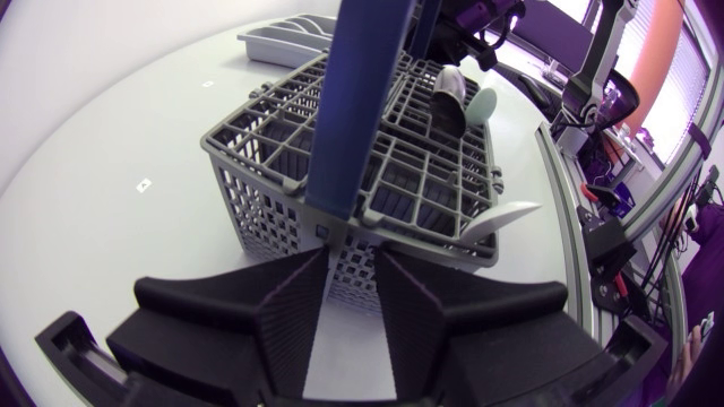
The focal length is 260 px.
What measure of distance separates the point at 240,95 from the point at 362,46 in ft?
1.18

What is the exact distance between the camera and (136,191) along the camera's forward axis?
0.681ft

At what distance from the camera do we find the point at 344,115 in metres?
0.07

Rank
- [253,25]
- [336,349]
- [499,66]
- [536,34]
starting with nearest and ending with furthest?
[336,349]
[253,25]
[499,66]
[536,34]

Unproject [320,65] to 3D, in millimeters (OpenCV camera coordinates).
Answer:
(-23, -90, 177)

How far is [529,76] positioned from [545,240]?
1.18 m

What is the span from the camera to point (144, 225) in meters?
0.19

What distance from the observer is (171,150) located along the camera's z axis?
10.05 inches

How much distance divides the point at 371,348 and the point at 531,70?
1635 millimetres

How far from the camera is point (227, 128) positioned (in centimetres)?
12.1

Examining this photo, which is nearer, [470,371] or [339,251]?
[470,371]

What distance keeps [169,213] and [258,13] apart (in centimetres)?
80.5

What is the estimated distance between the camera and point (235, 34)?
573 mm

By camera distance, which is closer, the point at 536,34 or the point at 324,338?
the point at 324,338

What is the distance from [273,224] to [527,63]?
6.161ft

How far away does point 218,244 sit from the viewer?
0.20m

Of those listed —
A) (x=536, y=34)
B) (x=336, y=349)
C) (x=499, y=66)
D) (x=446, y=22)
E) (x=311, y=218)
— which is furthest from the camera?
(x=536, y=34)

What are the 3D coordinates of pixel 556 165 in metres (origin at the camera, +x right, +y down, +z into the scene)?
(0.367, -0.034, 0.352)

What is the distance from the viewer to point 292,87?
6.18 inches

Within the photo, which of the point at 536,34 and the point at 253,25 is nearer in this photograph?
the point at 253,25

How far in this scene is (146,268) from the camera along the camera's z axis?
161 mm

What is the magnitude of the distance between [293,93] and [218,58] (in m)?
0.44

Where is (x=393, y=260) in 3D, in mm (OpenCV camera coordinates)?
(14, 26, 84)
